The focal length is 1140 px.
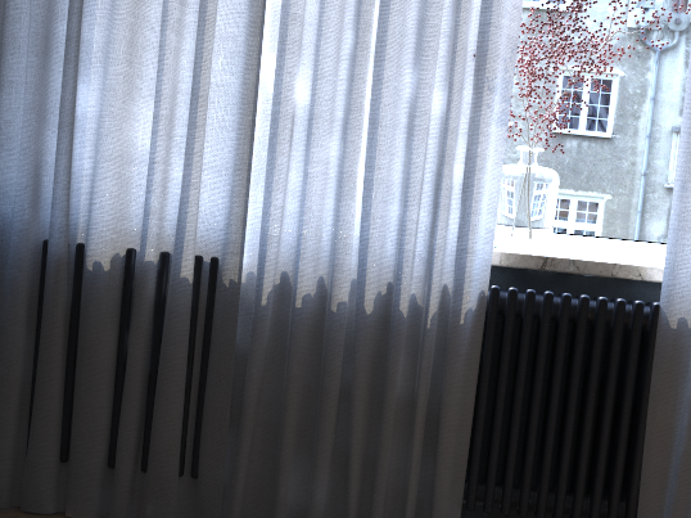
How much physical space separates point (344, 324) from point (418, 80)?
643mm

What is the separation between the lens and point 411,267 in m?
2.92

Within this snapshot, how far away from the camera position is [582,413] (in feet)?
9.83

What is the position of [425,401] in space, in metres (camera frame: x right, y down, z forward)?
(0.21, 0.37, 2.90)

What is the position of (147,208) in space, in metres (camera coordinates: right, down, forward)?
(-0.52, -0.13, 3.03)

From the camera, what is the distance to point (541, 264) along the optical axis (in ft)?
9.97

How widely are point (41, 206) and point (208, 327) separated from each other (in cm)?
56

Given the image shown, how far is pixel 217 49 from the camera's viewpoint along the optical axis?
3051 mm

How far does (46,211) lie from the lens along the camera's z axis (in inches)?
122

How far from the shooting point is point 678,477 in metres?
2.83

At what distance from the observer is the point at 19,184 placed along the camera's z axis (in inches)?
120

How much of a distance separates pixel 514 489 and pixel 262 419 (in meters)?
0.69

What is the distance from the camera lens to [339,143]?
117 inches

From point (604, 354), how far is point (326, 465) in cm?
80

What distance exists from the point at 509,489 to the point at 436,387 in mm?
327

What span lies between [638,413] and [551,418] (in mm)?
232

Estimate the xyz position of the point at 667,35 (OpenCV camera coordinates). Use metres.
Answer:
(0.91, -0.62, 3.28)

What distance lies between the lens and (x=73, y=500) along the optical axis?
3.03 metres
